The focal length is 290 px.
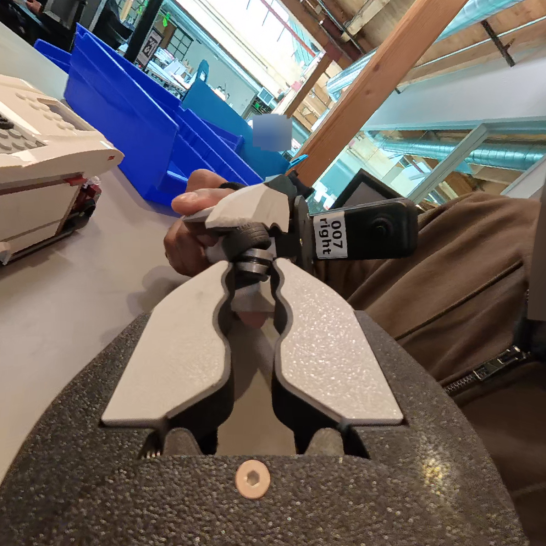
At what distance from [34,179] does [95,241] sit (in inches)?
4.11

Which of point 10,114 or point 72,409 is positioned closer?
point 72,409

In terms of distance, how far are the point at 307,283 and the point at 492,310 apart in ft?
0.737

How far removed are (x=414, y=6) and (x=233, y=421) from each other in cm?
212.9

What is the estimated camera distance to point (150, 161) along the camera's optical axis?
352mm

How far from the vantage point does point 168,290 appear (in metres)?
0.259

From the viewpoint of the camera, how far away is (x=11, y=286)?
6.17 inches

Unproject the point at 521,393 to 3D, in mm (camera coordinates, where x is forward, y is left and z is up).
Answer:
(212, -175, -86)

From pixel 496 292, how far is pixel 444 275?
50 mm

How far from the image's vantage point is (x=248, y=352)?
272 millimetres

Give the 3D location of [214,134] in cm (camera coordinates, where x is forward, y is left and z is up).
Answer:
(55.3, 11.6, 26.4)

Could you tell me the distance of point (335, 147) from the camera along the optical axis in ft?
5.618

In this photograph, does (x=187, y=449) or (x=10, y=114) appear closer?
(x=187, y=449)

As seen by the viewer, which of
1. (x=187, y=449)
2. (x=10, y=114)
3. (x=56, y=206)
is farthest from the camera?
(x=56, y=206)

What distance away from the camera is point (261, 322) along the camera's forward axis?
0.708ft

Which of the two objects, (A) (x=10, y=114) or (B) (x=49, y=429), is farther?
(A) (x=10, y=114)

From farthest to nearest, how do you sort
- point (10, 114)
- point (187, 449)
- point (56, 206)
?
point (56, 206)
point (10, 114)
point (187, 449)

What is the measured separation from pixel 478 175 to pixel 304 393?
16.649 ft

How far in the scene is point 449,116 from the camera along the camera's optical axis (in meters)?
3.325

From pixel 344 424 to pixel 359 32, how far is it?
6.332 metres

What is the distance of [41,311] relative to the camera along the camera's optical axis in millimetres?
158

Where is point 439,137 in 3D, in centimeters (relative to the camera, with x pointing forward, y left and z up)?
(418.4, -226.1, 185.1)

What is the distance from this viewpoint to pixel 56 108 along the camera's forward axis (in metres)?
0.192
